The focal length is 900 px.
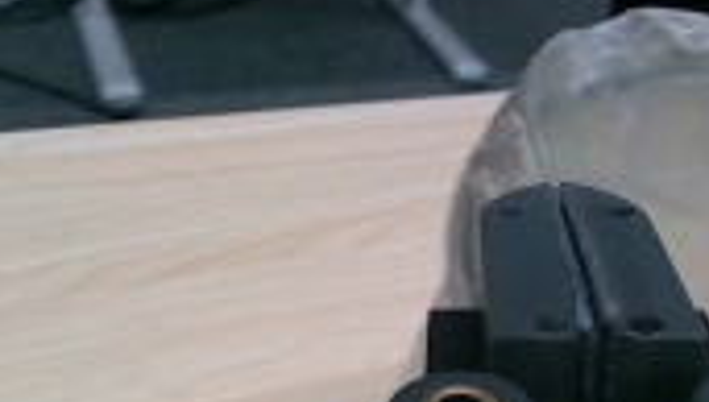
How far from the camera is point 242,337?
0.338m

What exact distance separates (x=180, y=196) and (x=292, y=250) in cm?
5.7

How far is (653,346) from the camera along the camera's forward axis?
77mm

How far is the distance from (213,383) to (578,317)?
252mm

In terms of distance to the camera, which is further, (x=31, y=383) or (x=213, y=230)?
(x=213, y=230)

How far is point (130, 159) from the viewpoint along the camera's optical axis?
419mm

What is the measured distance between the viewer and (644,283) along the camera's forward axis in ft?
0.283

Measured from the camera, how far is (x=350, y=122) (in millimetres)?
471

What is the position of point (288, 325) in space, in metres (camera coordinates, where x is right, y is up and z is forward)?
(-0.024, -0.047, 0.346)

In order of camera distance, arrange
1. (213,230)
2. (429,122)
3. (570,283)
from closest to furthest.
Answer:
(570,283) < (213,230) < (429,122)

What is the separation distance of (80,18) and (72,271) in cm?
177.8

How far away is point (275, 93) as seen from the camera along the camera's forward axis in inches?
76.07

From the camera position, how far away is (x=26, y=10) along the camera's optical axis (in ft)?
6.881

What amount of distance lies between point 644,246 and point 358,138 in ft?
1.209

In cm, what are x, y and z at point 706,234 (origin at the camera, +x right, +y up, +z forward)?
(8.1, -0.8, 19.8)

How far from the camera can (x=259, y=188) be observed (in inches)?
16.30

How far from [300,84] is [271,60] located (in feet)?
0.401

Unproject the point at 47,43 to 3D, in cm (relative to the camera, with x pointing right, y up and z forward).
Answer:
(-62.9, 33.0, 197.7)

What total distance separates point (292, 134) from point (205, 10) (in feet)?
6.085

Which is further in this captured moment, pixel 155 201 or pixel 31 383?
pixel 155 201

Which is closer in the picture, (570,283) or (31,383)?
(570,283)

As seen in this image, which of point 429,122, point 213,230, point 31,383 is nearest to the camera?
point 31,383

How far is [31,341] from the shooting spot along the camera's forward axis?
32.6cm
